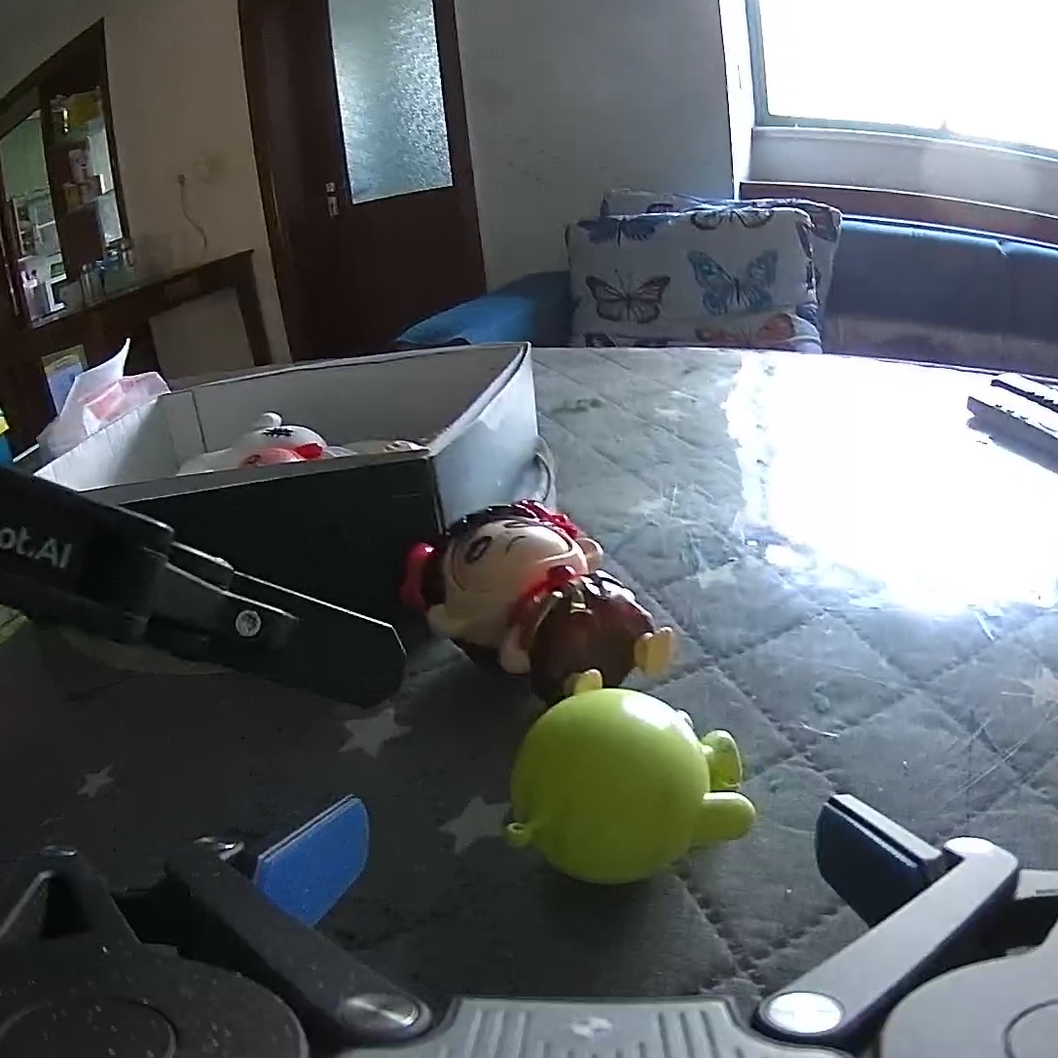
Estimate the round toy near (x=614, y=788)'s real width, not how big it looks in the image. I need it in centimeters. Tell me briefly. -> The round toy near (x=614, y=788) is roughly 5.7cm across.
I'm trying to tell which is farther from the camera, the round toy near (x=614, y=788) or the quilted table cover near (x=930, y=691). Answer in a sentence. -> Between the round toy near (x=614, y=788) and the quilted table cover near (x=930, y=691), the more distant from the lens is the quilted table cover.
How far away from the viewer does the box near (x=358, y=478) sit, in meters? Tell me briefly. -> The box near (x=358, y=478) is at a depth of 0.258m.
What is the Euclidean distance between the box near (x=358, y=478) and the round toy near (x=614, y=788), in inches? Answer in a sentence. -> distance from the box near (x=358, y=478) to the round toy near (x=614, y=788) is roughly 6.4in
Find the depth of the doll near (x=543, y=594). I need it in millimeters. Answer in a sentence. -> The estimated depth of the doll near (x=543, y=594) from the camera is 226mm.
